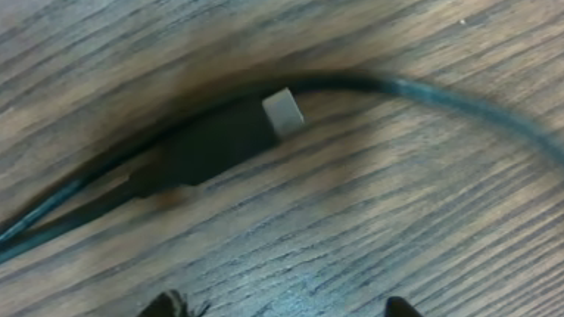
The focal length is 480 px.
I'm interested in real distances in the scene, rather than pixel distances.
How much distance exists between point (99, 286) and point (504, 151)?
11.2 centimetres

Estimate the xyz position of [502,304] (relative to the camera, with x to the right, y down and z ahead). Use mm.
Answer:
(65, 43, 139)

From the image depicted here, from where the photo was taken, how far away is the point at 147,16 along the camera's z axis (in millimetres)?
109

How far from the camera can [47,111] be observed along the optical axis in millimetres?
112

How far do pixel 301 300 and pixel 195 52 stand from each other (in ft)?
0.233

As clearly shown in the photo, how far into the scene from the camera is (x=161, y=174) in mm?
118

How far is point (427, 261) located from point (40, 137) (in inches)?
4.12

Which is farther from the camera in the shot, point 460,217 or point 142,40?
point 460,217

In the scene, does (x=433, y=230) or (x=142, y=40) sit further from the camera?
(x=433, y=230)

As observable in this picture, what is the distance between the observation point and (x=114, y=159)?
116 mm

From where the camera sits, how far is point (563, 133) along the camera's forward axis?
0.127 meters

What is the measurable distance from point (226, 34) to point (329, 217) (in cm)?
5.3

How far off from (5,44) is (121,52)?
25 mm

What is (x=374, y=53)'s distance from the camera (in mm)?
116

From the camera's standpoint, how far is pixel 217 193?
12.1 centimetres

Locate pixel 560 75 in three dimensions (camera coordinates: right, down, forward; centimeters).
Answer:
(7.4, -2.2, 12.3)

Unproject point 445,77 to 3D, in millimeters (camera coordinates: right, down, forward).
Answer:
(42, -21, 120)

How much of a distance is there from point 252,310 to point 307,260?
0.020 m

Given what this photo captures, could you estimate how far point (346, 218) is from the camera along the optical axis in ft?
0.416

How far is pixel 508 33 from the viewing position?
4.67 inches
